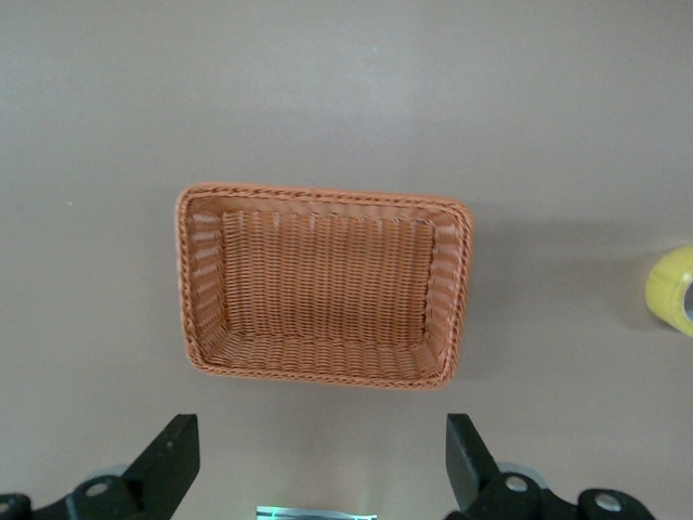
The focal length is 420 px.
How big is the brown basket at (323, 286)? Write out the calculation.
Physical size ~ 34.3 cm
Edges: (180, 275), (466, 296)
Size in pixels = sqrt((466 - 180)**2 + (296 - 275)**2) = 287 px
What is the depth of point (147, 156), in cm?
52.9
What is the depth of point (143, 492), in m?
0.113
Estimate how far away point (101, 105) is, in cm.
51.5
